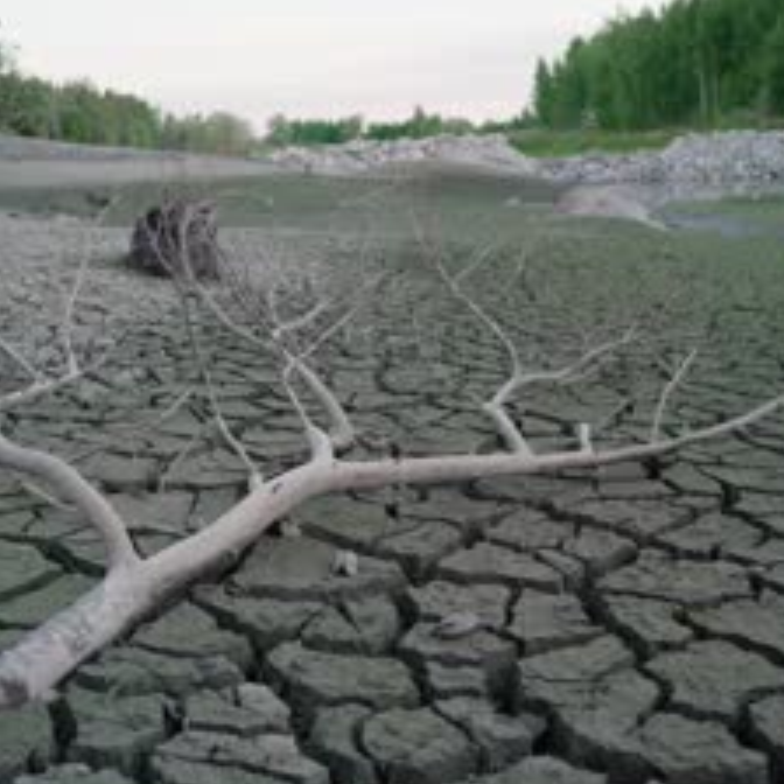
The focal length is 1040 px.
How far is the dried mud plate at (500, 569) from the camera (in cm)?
237.7
